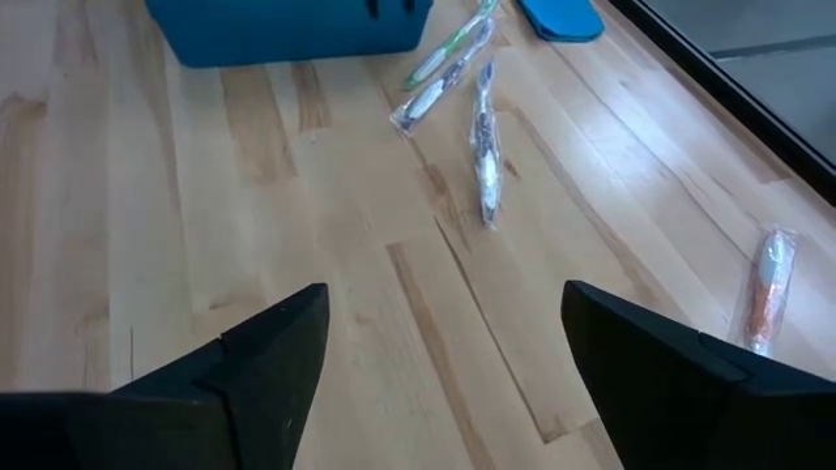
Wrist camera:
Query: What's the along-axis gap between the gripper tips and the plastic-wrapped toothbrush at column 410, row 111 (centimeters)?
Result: That'd be 30.0 cm.
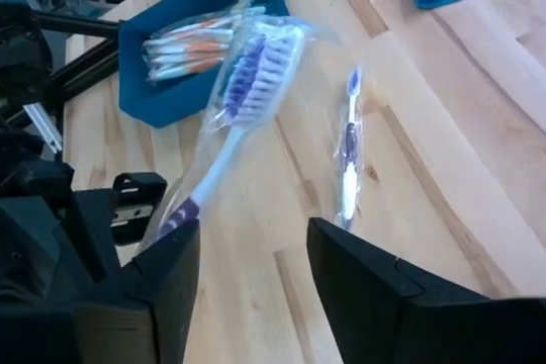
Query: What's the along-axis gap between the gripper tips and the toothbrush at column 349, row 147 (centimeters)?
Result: That'd be 25.0 cm.
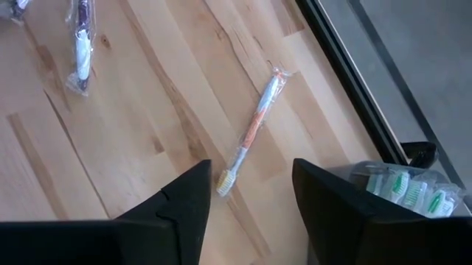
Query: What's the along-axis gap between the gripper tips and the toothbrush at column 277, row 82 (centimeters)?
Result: That'd be 23.5 cm.
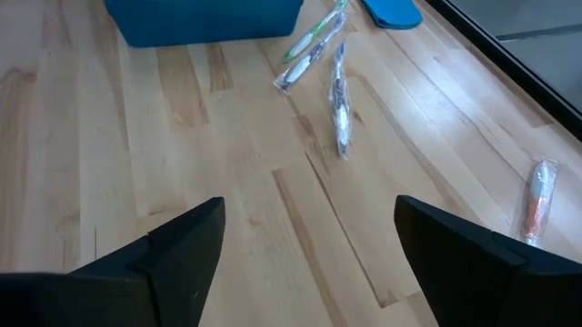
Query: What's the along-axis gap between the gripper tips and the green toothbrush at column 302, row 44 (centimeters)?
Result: That'd be 36.7 cm.
